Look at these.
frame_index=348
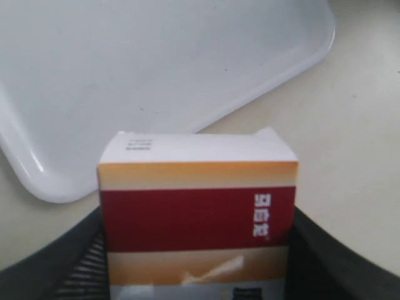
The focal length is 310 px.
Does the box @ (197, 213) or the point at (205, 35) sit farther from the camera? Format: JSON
{"result": "point at (205, 35)"}
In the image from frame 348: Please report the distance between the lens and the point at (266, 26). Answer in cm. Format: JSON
{"result_cm": 24.1}
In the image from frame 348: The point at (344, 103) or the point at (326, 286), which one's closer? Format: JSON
{"result": "point at (326, 286)"}
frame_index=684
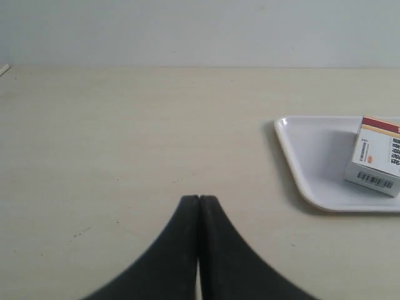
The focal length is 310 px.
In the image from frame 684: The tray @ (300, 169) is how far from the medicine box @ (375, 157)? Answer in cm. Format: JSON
{"result_cm": 8.6}
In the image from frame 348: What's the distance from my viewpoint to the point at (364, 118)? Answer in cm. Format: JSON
{"result_cm": 25.0}
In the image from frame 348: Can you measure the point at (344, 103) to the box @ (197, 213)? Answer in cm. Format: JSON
{"result_cm": 20.3}
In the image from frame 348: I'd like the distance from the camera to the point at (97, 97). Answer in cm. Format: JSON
{"result_cm": 22.9}
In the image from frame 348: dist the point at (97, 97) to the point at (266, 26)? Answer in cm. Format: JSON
{"result_cm": 14.1}
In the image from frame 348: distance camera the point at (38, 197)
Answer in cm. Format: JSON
{"result_cm": 21.7}
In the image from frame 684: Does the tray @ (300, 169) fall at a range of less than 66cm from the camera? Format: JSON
{"result": true}
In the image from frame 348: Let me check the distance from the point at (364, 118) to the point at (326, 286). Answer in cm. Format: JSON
{"result_cm": 21.2}
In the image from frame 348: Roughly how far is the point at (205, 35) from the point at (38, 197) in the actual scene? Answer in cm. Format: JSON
{"result_cm": 16.9}
